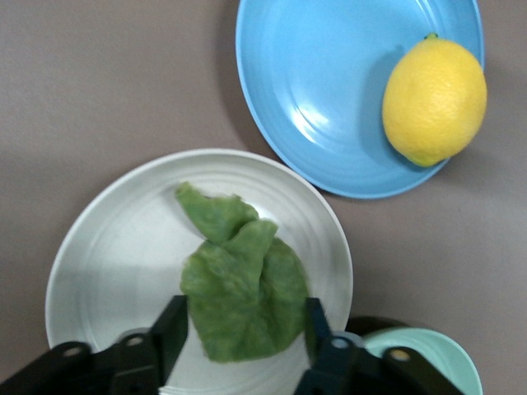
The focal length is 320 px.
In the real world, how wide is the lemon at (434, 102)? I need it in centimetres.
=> 7.0 cm.
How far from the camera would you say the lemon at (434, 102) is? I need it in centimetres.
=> 20.2 cm.
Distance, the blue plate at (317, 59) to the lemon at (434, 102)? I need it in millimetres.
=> 84 mm.
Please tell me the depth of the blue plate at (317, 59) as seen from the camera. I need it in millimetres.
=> 228 mm.
